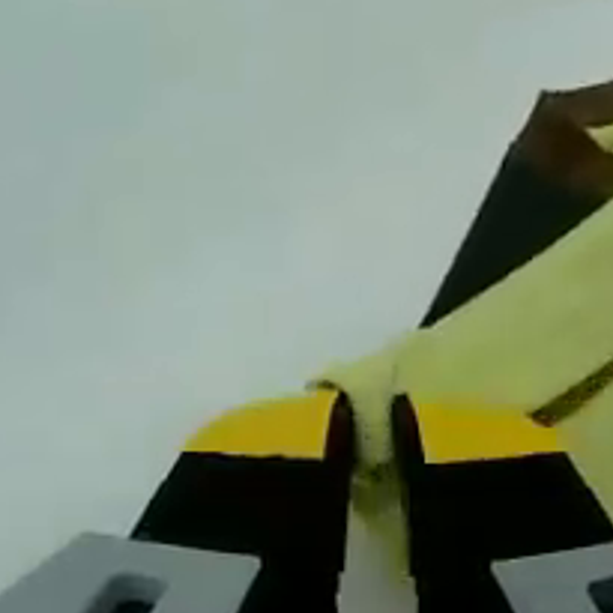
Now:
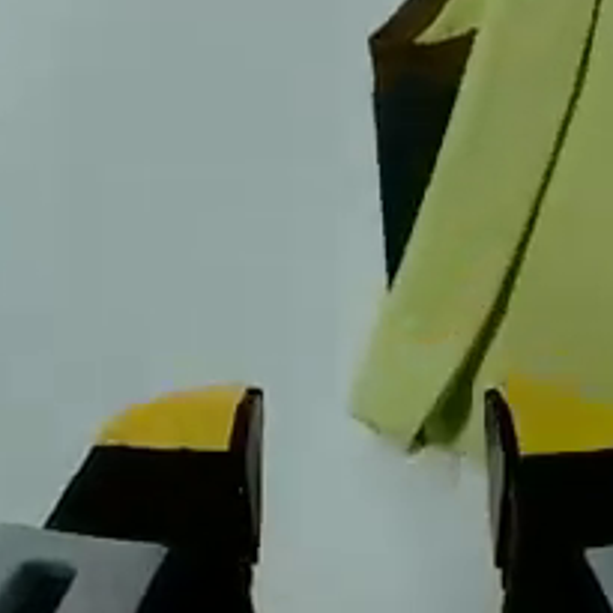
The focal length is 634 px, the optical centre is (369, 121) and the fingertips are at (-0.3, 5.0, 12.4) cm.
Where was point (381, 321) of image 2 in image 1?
[405, 347]
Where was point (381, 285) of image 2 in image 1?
[412, 321]
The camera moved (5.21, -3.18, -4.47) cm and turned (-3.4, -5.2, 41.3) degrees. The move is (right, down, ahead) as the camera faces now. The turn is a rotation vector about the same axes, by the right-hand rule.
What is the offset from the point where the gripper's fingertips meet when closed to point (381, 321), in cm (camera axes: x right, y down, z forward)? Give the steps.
Same point in image 1: (405, 347)
Lens distortion: small
Without the rotation = (405, 347) rotated by (3.4, 5.2, -41.3) degrees = (586, 213)
Disparity in x = 586 − 381 = 205 px
Pixels from centre = 586 − 369 = 217 px
Depth = (focal length × move right − pixels from centre × move ahead) ÷ disparity = (634 × 5.21 − 217 × (-4.47)) ÷ 205 = (3303.14 − (-969.99)) ÷ 205 = 4273.13 ÷ 205 = 20.8 cm
Right of the camera ≈ 0.4 cm
Down from the camera ≈ 6.8 cm
Offset = (right, down, depth) − fingertips = (0.4, 6.8, 20.8) − (-0.3, 5.0, 12.4) = (0.7, 1.8, 8.4) cm
Would closing now pinch that exact spot? no
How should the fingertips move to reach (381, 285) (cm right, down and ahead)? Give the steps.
Same point in image 1: (412, 321)
Lens distortion: small
Without the rotation = (412, 321) rotated by (3.4, 5.2, -41.3) degrees = (574, 189)
Disparity in x = 574 − 381 = 193 px
Pixels from centre = 574 − 369 = 205 px
Depth = (focal length × move right − pixels from centre × move ahead) ÷ disparity = (634 × 5.21 − 205 × (-4.47)) ÷ 193 = (3303.14 − (-916.35)) ÷ 193 = 4219.49 ÷ 193 = 21.9 cm
Right of the camera = (x − centre x) × depth ÷ focal length = (381 − 369) × 21.9 ÷ 634 = 0.4 cm
Down from the camera = (y − centre y) × depth ÷ focal length = (285 − 121) × 21.9 ÷ 634 = 5.7 cm
Offset = (right, down, depth) − fingertips = (0.4, 5.7, 21.9) − (-0.3, 5.0, 12.4) = (0.7, 0.7, 9.5) cm
Would closing now pinch that exact spot? no
